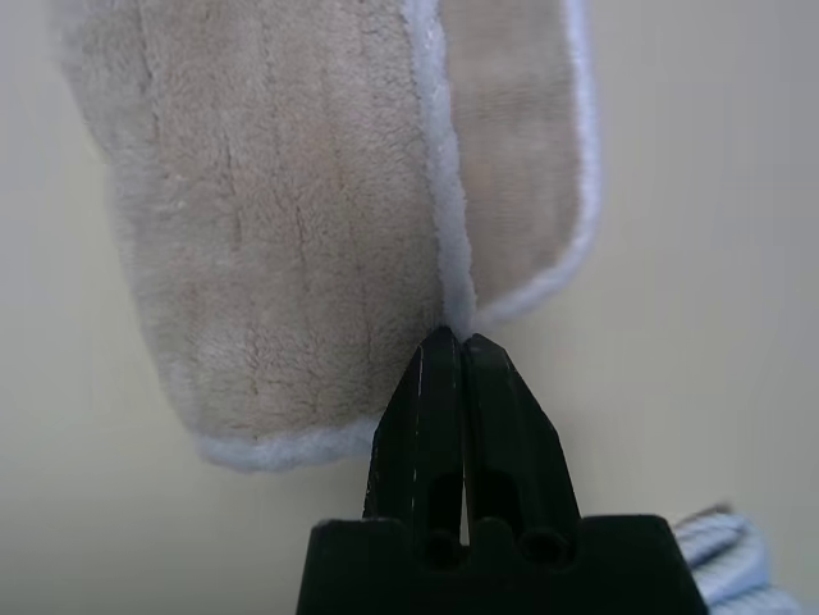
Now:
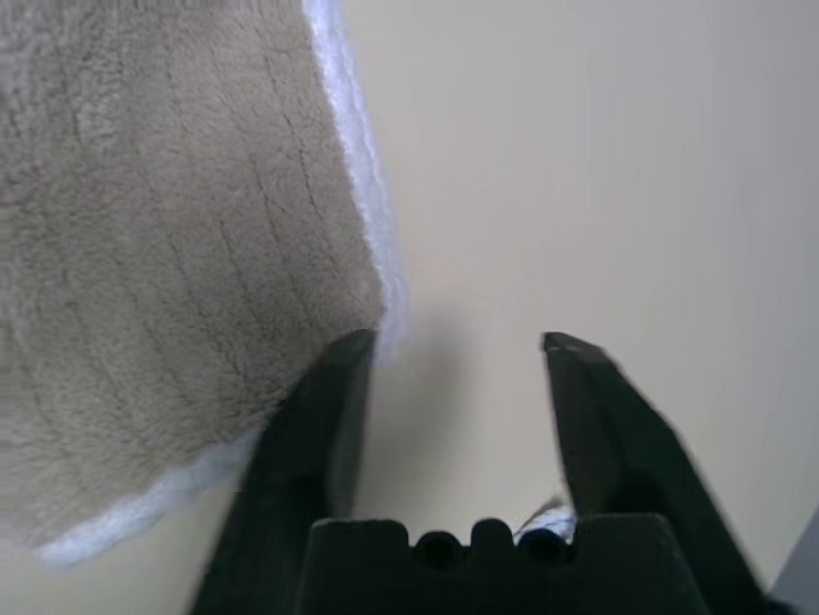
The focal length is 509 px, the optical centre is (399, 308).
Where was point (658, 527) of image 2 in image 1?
on the gripper
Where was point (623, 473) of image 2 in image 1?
on the gripper
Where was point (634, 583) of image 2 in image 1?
on the gripper
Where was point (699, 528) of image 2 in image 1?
on the gripper
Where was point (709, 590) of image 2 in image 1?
on the gripper
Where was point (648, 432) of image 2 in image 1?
on the gripper
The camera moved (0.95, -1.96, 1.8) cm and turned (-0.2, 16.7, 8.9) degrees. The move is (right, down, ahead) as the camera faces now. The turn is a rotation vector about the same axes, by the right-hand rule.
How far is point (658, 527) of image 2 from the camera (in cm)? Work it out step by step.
Same point in image 1: it moves with the camera, so can't triangulate
Estimated depth ~ 6.5 cm
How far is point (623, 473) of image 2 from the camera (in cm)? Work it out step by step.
Same point in image 1: it moves with the camera, so can't triangulate
Estimated depth ~ 8.3 cm
